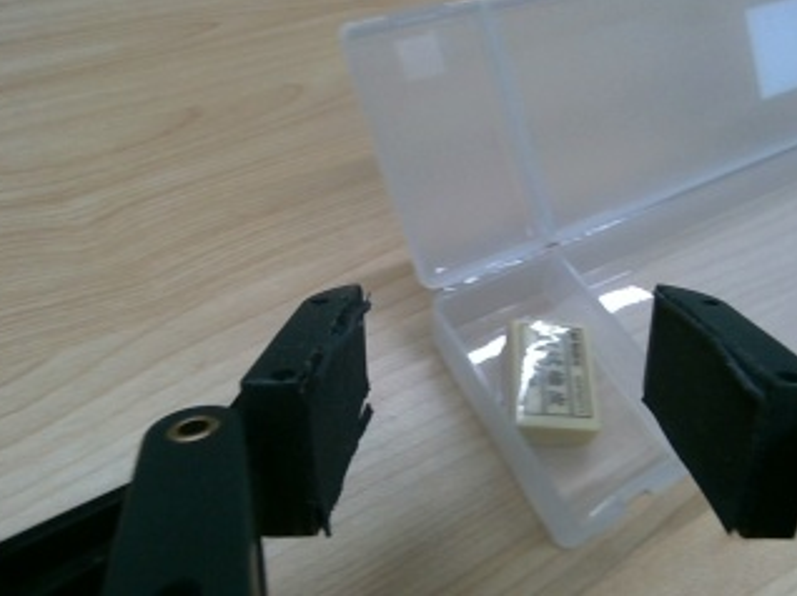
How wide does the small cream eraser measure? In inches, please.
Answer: The real width of the small cream eraser is roughly 0.8 inches.
